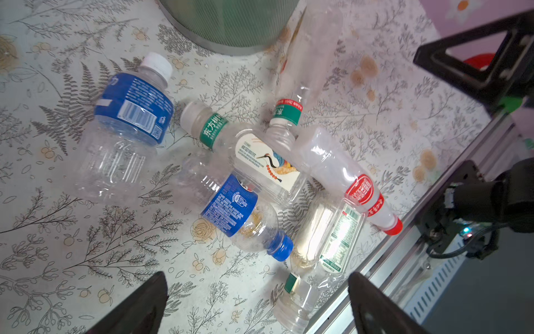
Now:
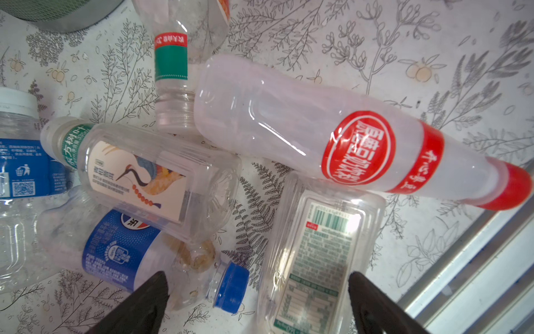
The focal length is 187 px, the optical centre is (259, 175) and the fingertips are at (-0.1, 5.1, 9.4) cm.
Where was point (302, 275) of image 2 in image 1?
[337, 234]
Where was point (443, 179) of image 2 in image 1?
[381, 213]
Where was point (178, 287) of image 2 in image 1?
[264, 231]
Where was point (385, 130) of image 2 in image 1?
[371, 185]
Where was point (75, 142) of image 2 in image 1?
[219, 123]
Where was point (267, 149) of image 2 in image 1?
[326, 176]
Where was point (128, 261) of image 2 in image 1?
[246, 206]
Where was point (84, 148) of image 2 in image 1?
[234, 131]
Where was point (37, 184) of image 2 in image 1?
[163, 133]
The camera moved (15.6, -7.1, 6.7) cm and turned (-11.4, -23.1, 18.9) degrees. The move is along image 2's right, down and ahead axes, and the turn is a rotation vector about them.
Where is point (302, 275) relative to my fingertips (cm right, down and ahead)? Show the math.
Match in image 1: (337, 234)
Lens distortion: small
Without the rotation = (337, 234) rotated by (11.4, 23.1, -18.9) degrees = (460, 157)
Shift in x = 460 - 302 = 158 px
Pixels from centre = 460 - 259 = 201 px
Depth = (focal length * move right - pixels from centre * move ahead) / shift = (187 * 15.6 - 201 * 6.7) / 158 = (2917.2 - 1346.7) / 158 = 1570.5 / 158 = 9.9 cm
Right of the camera ≈ 2.3 cm
Down from the camera ≈ 4.9 cm
From the fingertips = (right, down, depth) - fingertips = (2.3, 4.9, 9.9) - (-0.1, 5.1, 9.4) = (2.4, -0.2, 0.5) cm
Is that point where the fingertips would close? maybe
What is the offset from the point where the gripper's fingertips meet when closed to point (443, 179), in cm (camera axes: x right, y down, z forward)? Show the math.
Match in image 1: (381, 213)
Lens distortion: small
Without the rotation = (381, 213) rotated by (11.4, 23.1, -18.9) degrees = (541, 106)
Shift in x = 541 - 443 = 98 px
Pixels from centre = 541 - 259 = 282 px
Depth = (focal length * move right - pixels from centre * move ahead) / shift = (187 * 15.6 - 282 * 6.7) / 98 = (2917.2 - 1889.4) / 98 = 1027.8 / 98 = 10.5 cm
Right of the camera = (x - centre x) * depth / focal length = (443 - 259) * 10.5 / 187 = 10.3 cm
Down from the camera = (y - centre y) * depth / focal length = (179 - 175) * 10.5 / 187 = 0.2 cm
From the fingertips = (right, down, depth) - fingertips = (10.3, 0.2, 10.5) - (-0.1, 5.1, 9.4) = (10.4, -4.9, 1.1) cm
Is that point where the fingertips would close? no
